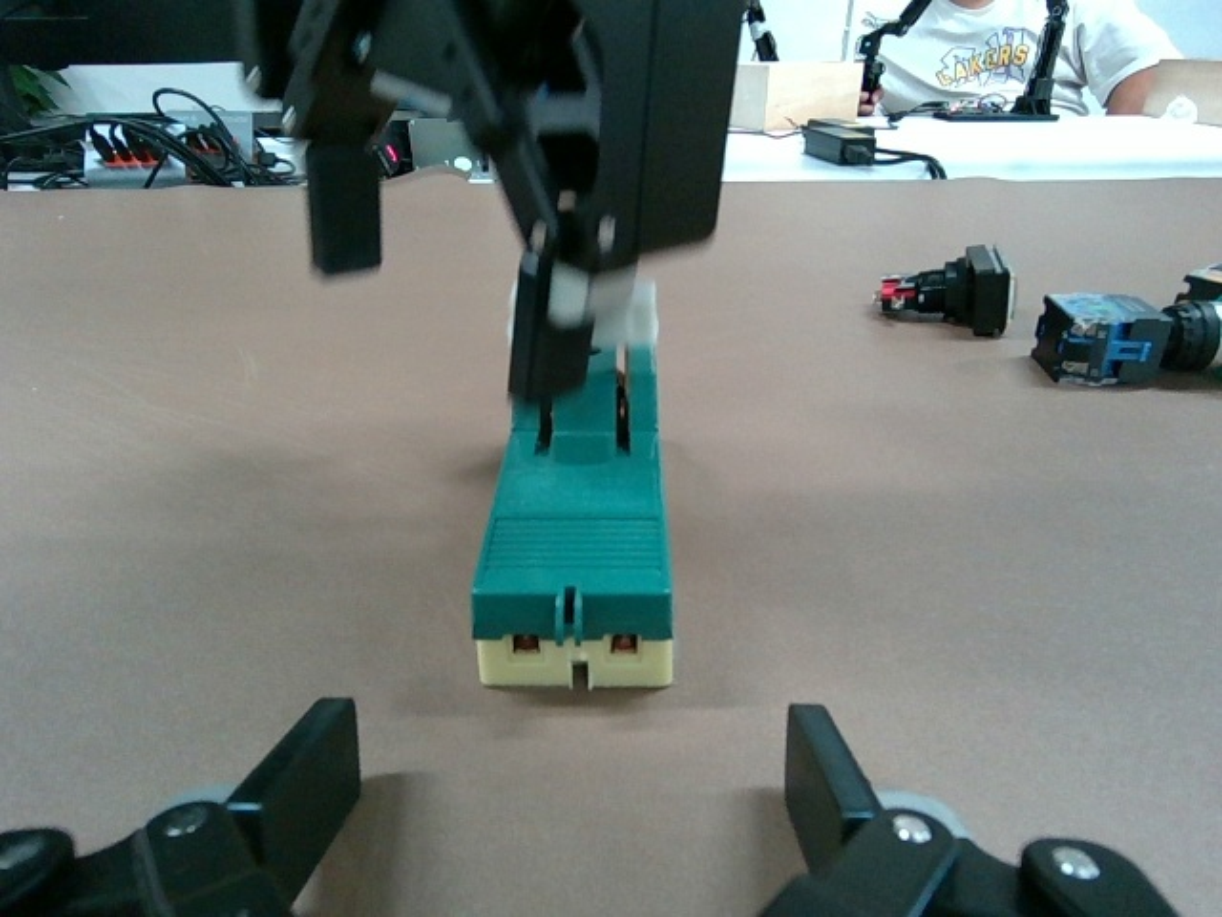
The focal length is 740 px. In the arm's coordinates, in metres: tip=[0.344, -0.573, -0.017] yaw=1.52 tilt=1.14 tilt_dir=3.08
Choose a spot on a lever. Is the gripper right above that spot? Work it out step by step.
Lever: at (615, 318)
Spot straight below the gripper: (570, 746)
Gap right in the image ≈ 0.011 m
Gap up in the image ≈ 0.076 m
Image right, in the arm's axes = (cos(yaw), sin(yaw)) = (cos(1.52), sin(1.52)) = (0.051, 0.999)
Image up, in the arm's axes = (-sin(yaw), cos(yaw)) = (-0.999, 0.051)
Move = gap right × image right + gap up × image up = 0.011 × (0.051, 0.999) + 0.076 × (-0.999, 0.051) = (-0.075, 0.015) m
Goal = tip + move = (0.344, -0.573) + (-0.075, 0.015) = (0.269, -0.558) m
Length of the move = √((-0.075)² + 0.015²) = 0.076 m
Lined up (within 0.02 m)? 0.076 ≥ 0.02, so no
